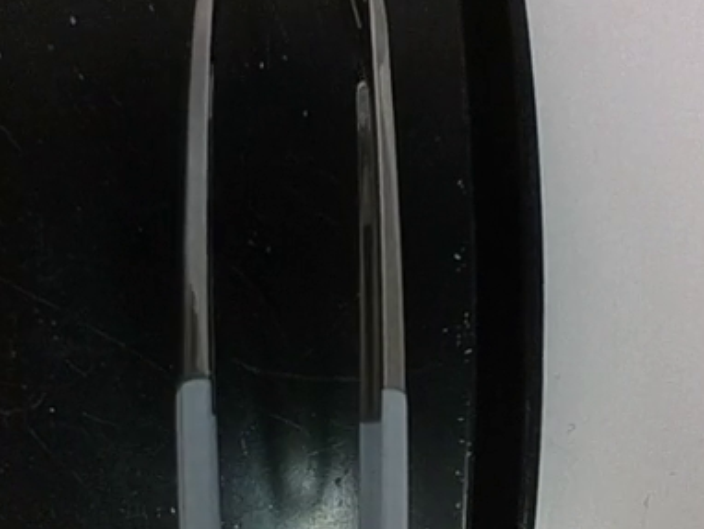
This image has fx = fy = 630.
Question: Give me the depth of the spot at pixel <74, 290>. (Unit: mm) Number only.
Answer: 193

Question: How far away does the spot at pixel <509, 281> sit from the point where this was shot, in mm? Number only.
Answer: 188

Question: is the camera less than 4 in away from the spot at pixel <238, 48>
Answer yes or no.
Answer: No.

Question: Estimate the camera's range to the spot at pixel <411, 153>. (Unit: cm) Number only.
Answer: 20.0

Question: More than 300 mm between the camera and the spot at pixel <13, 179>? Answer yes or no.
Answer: No.

